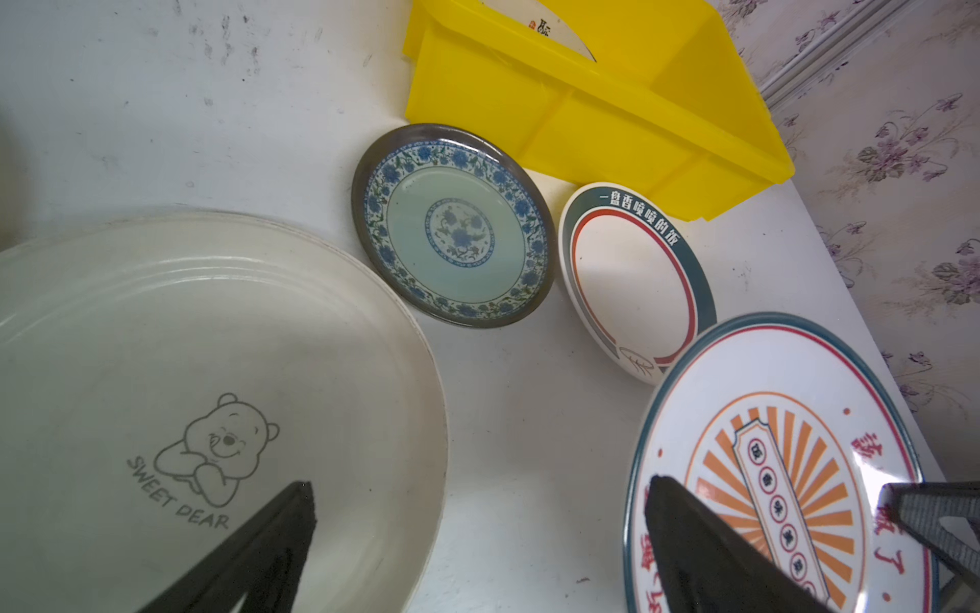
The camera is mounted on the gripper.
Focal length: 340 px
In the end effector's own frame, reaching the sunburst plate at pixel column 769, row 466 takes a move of 13.8 cm right, 5.0 cm down and 5.0 cm forward.
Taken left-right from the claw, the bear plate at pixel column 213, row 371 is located 12.5 cm left.
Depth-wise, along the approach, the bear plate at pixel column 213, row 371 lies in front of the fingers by 7.0 cm.
